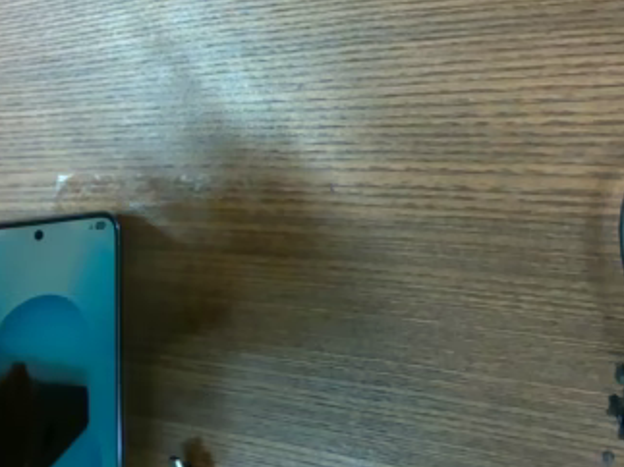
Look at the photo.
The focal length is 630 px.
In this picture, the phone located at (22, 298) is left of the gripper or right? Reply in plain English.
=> Measured against the claw, the phone located at (22, 298) lies left.
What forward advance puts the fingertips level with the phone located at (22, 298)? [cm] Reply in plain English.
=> The along-axis distance from the fingertips to the phone located at (22, 298) works out to 8.6 centimetres.
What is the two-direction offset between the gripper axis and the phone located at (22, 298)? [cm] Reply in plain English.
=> In the tool frame, pointing the fingers straight at the phone located at (22, 298) calls for a shift of 9.8 centimetres left and 4.4 centimetres down.
